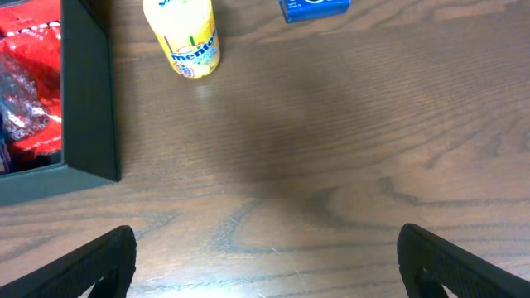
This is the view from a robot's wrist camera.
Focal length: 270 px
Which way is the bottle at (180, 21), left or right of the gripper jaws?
left
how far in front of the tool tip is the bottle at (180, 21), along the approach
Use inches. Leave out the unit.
6.7
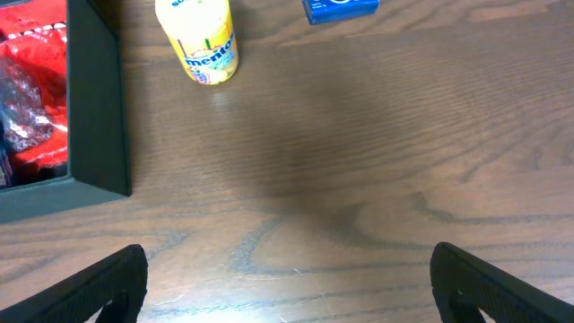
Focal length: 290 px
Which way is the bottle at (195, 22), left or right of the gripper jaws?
left
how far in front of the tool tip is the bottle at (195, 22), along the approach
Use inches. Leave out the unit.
6.7
